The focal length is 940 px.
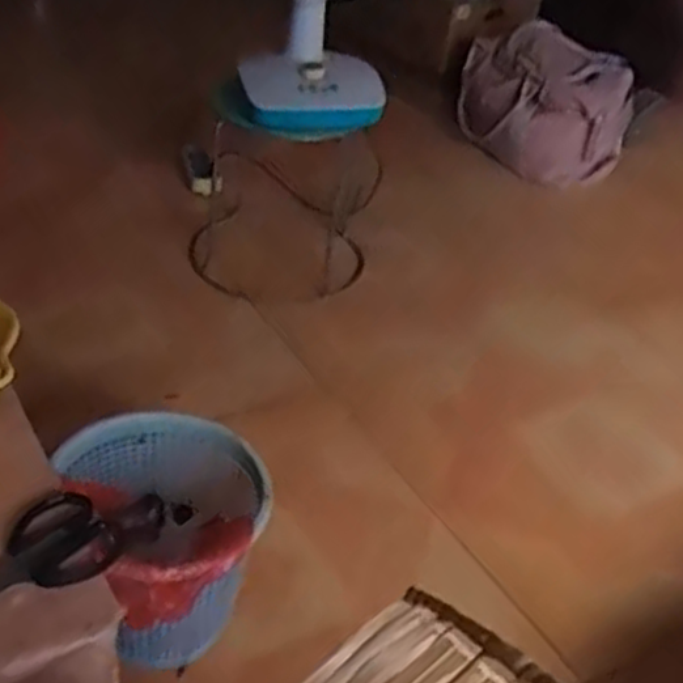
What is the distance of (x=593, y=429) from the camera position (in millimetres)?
1433

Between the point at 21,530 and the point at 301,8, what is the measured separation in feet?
3.714

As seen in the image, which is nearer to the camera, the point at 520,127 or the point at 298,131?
the point at 298,131

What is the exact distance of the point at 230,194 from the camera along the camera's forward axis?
1.778m

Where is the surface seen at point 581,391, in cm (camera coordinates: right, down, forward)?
(35.7, 7.8, 148.8)

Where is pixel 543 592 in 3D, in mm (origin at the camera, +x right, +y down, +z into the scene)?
(264, 334, 1286)

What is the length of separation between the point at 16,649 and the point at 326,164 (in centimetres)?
132.4

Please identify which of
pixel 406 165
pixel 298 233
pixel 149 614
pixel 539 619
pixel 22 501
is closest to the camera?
pixel 22 501

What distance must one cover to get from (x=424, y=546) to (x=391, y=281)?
550 mm

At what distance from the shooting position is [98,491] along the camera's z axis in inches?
42.39

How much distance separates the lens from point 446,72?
2.252m

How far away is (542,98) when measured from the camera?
206.7 cm

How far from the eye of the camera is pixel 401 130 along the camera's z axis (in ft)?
6.881

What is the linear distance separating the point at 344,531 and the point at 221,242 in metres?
0.652

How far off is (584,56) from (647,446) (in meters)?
1.006

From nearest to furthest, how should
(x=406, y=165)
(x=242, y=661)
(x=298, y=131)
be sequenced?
(x=242, y=661) < (x=298, y=131) < (x=406, y=165)

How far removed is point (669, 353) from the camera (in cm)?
161.1

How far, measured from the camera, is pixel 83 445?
1040 millimetres

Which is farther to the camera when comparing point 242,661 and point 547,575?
point 547,575

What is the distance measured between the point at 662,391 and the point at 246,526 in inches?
32.17

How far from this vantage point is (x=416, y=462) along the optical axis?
1.368m

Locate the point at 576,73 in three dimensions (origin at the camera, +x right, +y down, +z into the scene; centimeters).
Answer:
(47.9, -55.6, 206.7)

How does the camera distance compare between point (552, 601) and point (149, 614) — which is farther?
point (552, 601)
